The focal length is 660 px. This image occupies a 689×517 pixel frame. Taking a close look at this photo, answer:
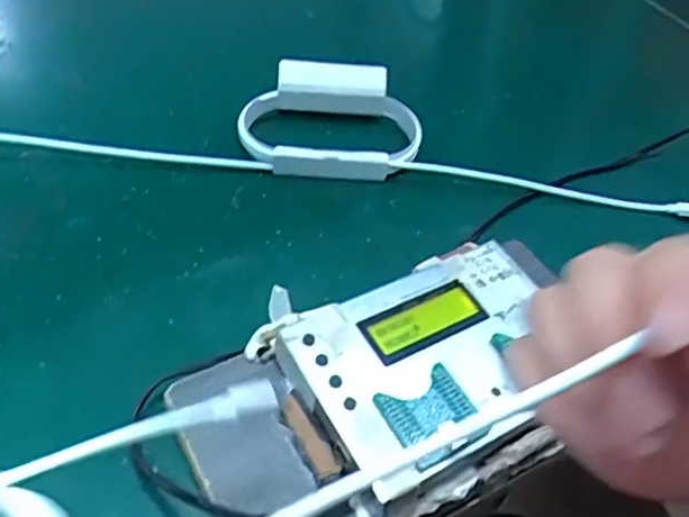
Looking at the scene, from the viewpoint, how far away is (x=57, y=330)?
366 mm

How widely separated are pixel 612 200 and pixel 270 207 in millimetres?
240

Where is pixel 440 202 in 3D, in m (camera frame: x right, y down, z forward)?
(0.067, -0.039, 0.467)

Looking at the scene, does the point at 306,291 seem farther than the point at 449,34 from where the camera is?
No

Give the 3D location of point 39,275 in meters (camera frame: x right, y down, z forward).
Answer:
(-0.180, 0.010, 0.391)

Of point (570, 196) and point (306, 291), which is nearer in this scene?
point (306, 291)

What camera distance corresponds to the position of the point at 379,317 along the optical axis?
0.338 metres

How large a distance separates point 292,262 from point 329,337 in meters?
0.098

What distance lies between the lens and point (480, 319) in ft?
1.136

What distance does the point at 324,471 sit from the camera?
0.305 meters

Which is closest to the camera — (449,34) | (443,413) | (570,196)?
(443,413)

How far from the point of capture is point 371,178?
1.544ft

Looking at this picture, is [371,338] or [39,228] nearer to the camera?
[371,338]

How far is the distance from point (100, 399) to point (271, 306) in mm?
107

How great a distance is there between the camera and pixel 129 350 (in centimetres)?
36.4

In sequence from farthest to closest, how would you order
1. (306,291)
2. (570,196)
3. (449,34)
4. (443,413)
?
(449,34), (570,196), (306,291), (443,413)

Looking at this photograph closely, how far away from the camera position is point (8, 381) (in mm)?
347

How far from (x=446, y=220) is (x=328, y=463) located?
0.686 feet

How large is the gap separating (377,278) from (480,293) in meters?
0.083

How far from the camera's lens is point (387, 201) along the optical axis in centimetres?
46.4

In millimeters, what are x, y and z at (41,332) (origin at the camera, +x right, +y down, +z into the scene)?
(-168, 41, 366)

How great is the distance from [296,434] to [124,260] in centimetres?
16.2

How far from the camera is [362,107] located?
505 millimetres
